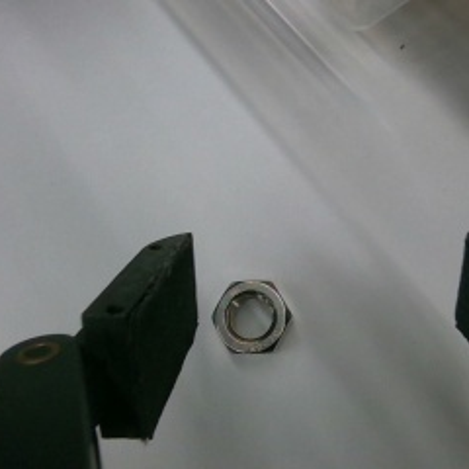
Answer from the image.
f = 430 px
Side to side, the width of the nut at (260, 290) is about 2.1 cm.
